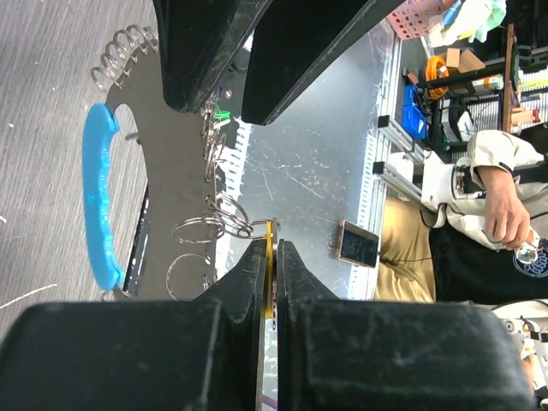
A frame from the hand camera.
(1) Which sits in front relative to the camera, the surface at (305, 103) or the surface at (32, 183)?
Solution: In the depth comparison of the surface at (305, 103) and the surface at (32, 183), the closer one is the surface at (32, 183).
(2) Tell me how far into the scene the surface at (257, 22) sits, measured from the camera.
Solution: From the lens, the surface at (257, 22) is about 9.0 cm away.
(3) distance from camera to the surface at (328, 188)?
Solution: In camera coordinates, the surface at (328, 188) has a depth of 63.0 cm.
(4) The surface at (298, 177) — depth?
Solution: Looking through the camera, the surface at (298, 177) is about 56.4 cm away.
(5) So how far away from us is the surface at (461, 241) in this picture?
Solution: The depth at the surface at (461, 241) is 95.5 cm.
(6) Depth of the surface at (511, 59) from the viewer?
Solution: The photo places the surface at (511, 59) at a depth of 235.7 cm.
